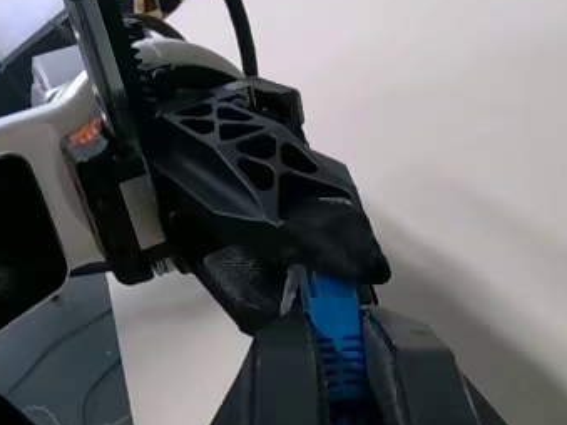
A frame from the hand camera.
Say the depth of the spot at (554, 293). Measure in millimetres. Around 209 mm.
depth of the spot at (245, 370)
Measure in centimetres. Around 7.4 cm.
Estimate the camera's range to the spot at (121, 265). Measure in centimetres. Around 18.0 cm.
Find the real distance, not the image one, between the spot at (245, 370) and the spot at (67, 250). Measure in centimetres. Around 12.3 cm.
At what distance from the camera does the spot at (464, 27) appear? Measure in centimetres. Around 35.9 cm.
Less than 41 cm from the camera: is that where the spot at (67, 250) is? Yep.
